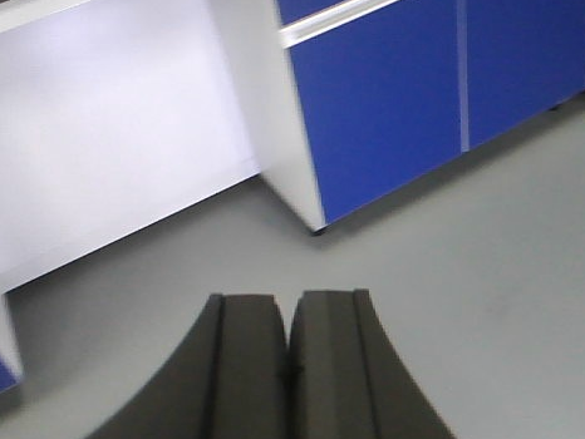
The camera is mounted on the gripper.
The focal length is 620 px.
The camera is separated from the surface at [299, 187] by 1340 mm.
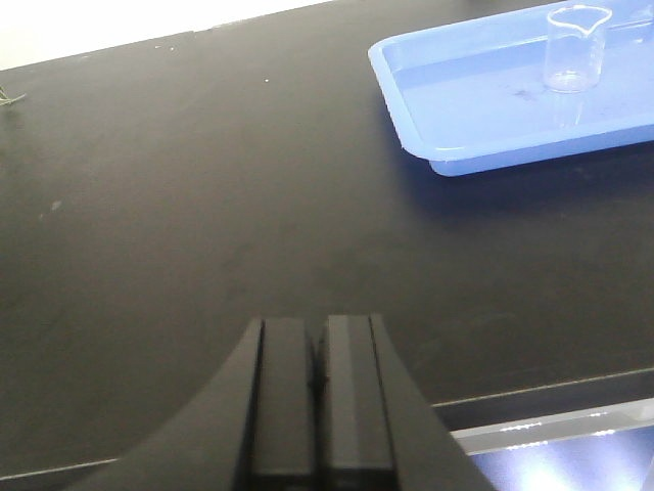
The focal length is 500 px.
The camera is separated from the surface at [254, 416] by 83 mm.
